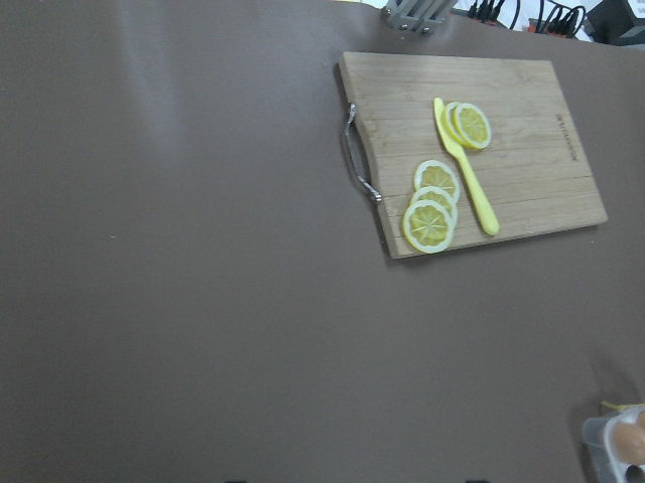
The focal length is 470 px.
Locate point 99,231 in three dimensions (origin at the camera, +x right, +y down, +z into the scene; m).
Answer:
(-0.189, -0.010, 0.396)

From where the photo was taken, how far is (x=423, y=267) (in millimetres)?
506

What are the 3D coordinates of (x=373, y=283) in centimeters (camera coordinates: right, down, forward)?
(5.1, 4.0, 47.9)

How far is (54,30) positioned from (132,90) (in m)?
0.085

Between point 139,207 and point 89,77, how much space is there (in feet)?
0.430

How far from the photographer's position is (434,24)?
58.8cm

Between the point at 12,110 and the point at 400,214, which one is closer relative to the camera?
the point at 12,110

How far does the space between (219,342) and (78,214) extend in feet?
0.526

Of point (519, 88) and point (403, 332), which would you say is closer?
point (403, 332)

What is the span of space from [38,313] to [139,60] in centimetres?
25.0

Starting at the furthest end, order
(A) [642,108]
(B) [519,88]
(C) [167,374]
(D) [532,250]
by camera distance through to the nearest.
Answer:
1. (A) [642,108]
2. (B) [519,88]
3. (D) [532,250]
4. (C) [167,374]

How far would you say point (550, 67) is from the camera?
25.65 inches

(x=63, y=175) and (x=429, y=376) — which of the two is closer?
(x=63, y=175)

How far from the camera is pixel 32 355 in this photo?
1.165 feet

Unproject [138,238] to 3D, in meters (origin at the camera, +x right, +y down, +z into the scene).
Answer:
(-0.159, -0.005, 0.406)

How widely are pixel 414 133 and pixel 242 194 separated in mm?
212

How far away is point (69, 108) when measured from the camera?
41.3 centimetres

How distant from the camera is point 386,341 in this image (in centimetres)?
46.6

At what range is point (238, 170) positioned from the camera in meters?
0.456

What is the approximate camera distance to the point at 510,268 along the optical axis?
1.807 ft

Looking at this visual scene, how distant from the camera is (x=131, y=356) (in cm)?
38.0

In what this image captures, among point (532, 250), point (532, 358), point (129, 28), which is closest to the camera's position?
point (129, 28)

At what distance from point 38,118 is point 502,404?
52.5cm
